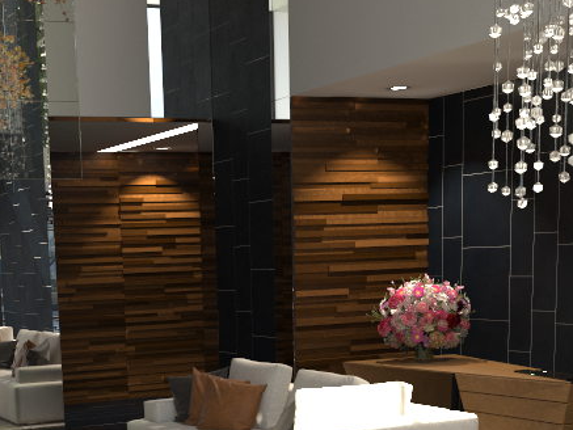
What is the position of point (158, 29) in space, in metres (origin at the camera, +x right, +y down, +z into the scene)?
(-1.12, -1.54, 10.24)

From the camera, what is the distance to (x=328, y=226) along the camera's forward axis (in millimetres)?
9408

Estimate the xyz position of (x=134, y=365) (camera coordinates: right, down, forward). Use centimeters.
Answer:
(-176, 170, 1308)

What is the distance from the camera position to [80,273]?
1282cm

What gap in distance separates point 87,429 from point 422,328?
3747 mm

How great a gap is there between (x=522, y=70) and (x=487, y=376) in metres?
3.49

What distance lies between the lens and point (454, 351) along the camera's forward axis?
9514mm

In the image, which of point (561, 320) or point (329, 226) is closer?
point (561, 320)

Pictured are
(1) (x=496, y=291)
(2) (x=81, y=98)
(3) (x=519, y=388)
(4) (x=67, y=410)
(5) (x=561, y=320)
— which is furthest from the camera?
(4) (x=67, y=410)

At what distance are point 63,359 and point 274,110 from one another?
4.64 metres

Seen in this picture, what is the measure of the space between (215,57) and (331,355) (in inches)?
112

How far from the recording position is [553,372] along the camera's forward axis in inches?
306

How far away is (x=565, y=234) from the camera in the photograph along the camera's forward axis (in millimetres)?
8475

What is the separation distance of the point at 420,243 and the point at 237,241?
155 centimetres

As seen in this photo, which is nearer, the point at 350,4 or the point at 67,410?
the point at 350,4

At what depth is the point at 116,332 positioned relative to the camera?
12984 mm

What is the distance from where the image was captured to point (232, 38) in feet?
33.2

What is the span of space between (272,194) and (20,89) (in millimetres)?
2183

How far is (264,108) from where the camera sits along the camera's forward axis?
9.64 meters

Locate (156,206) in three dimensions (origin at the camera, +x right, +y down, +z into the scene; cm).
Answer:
(-149, -10, 1331)

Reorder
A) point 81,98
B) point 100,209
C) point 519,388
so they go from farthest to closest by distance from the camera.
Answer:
point 100,209
point 81,98
point 519,388

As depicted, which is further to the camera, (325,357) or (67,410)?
(67,410)

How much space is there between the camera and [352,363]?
8.96 meters
